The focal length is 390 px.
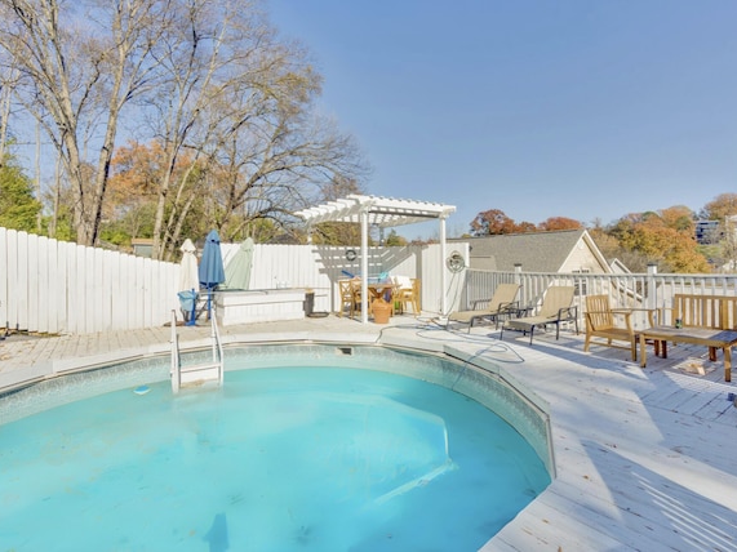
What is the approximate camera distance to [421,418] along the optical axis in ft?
15.0

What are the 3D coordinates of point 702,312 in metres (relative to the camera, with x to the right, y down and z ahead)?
(4.15, 0.46, 4.78)

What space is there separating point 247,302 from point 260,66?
8499 mm

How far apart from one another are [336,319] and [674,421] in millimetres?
6766

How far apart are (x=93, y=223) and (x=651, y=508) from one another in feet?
37.7

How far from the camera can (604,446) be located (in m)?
2.63

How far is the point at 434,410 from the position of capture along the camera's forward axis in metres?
4.78

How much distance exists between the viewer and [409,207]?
8.70m

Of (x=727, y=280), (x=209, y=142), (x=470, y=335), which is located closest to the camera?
(x=727, y=280)

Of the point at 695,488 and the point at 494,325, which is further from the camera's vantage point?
the point at 494,325

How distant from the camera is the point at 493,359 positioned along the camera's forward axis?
4.97m

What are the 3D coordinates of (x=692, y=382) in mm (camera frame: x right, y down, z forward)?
(3280, 1078, 3894)

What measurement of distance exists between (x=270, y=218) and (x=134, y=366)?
10674 millimetres

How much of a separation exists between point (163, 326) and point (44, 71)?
6.84 metres

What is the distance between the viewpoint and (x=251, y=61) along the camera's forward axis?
40.9ft

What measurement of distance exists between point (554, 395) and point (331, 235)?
13.0 m

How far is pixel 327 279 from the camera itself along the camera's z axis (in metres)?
10.5

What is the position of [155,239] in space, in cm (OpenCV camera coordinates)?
(-635, -110, 1154)

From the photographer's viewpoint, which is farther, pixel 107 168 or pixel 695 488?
pixel 107 168

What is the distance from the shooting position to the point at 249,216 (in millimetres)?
15891

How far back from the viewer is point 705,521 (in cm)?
184

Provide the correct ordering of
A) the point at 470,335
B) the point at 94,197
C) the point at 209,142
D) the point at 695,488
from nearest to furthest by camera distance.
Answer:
the point at 695,488, the point at 470,335, the point at 94,197, the point at 209,142

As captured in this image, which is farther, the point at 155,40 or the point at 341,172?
the point at 341,172
